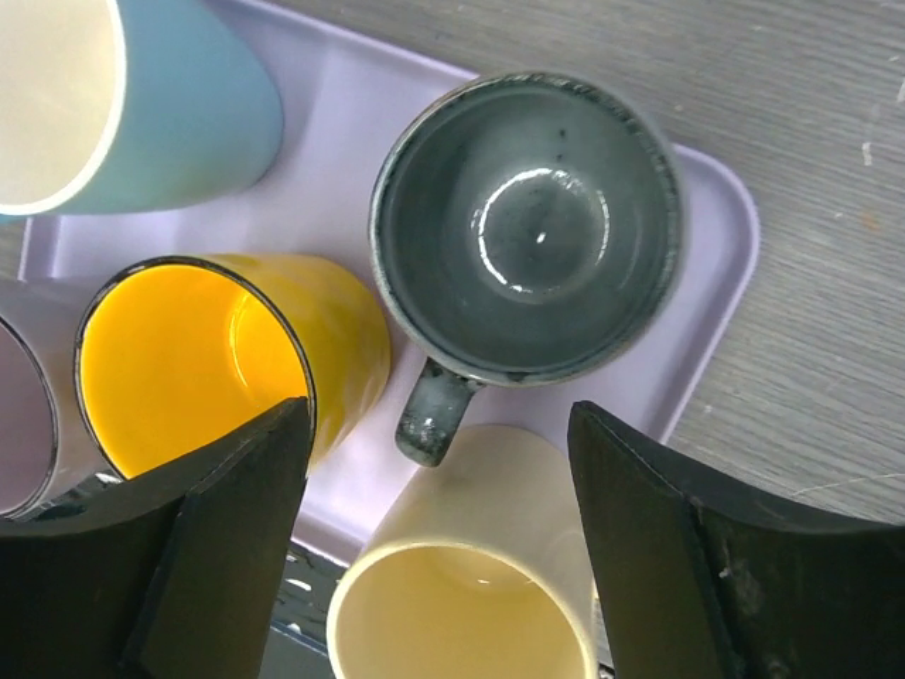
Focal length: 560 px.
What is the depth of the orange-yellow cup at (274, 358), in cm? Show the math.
Actual size ≈ 11.1 cm
Edge pixels: (75, 371), (390, 351)
Apparent size = √((390 − 75)² + (371 − 351)²) = 316 px
Depth = focal length × actual size / apparent size = 560 × 11.1 / 316 = 19.7 cm
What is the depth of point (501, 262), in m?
0.21
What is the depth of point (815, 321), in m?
0.21
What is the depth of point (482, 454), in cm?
21.1
